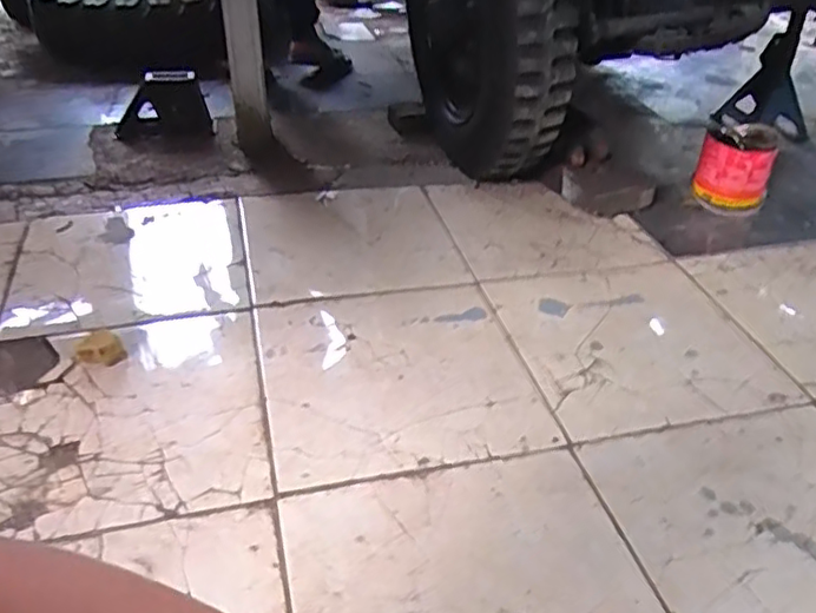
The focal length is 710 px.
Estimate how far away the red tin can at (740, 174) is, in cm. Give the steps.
Edge pixels: (734, 125), (734, 214)
Actual size ≈ 19.5 cm
Apparent size = 214 − 125 = 89 px
Distance from the camera = focal length × actual size ÷ apparent size = 710 × 19.5 ÷ 89 = 155.6 cm
